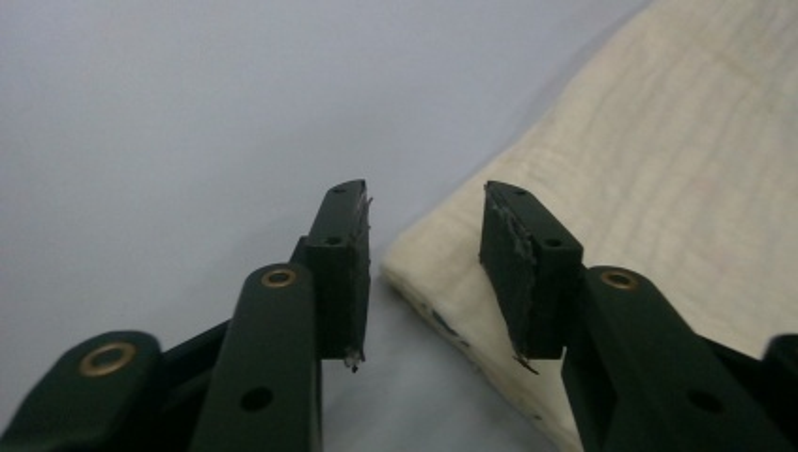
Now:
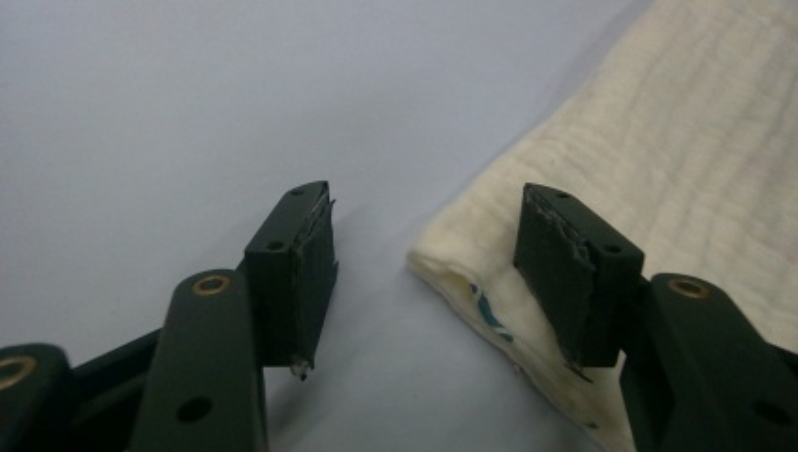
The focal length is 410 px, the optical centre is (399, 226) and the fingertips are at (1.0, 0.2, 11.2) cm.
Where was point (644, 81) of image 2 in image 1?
[599, 110]
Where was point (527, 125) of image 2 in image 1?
[497, 148]
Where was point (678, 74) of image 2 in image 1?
[629, 103]
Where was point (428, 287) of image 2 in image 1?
[398, 294]
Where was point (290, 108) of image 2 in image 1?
[292, 125]
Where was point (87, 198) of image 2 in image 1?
[102, 206]
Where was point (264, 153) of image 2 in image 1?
[269, 167]
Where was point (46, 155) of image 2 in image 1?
[62, 164]
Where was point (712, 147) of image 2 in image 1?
[660, 169]
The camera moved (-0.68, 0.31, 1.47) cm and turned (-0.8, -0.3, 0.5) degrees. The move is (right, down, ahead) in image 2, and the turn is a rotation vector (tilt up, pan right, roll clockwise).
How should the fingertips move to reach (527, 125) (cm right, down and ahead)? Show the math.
In image 1: (497, 148)
Lens distortion: small
Without the rotation = (497, 148) rotated by (0.8, 0.3, -0.5) degrees = (499, 141)
Disparity in x = 499 - 527 = -28 px
Pixels from centre = 499 - 399 = 100 px
Depth = (focal length * move right - pixels from centre * move ahead) / disparity = (410 * (-0.68) - 100 * 1.47) / (-28) = (-278.8 - 147) / (-28) = -425.8 / (-28) = 15.2 cm
Right of the camera = (x - centre x) * depth / focal length = (527 - 399) * 15.2 / 410 = 4.7 cm
Down from the camera = (y - centre y) * depth / focal length = (125 - 226) * 15.2 / 410 = -3.7 cm
From the fingertips = (right, down, depth) - fingertips = (4.7, -3.7, 15.2) - (1.0, 0.2, 11.2) = (3.7, -3.9, 4.0) cm
Between the fingers? no
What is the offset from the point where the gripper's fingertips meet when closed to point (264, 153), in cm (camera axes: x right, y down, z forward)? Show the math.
In image 1: (269, 167)
Lens distortion: small
Without the rotation = (269, 167) rotated by (0.8, 0.3, -0.5) degrees = (271, 162)
Disparity in y = 162 - 153 = 9 px, too small to triangulate
Depth: about 13.3 cm
Right of the camera = (x - centre x) * depth / focal length = (264 - 399) * 13.3 / 410 = -4.4 cm
Down from the camera = (y - centre y) * depth / focal length = (153 - 226) * 13.3 / 410 = -2.4 cm
From the fingertips = (right, down, depth) - fingertips = (-4.4, -2.4, 13.3) - (1.0, 0.2, 11.2) = (-5.4, -2.6, 2.1) cm
Between the fingers? no
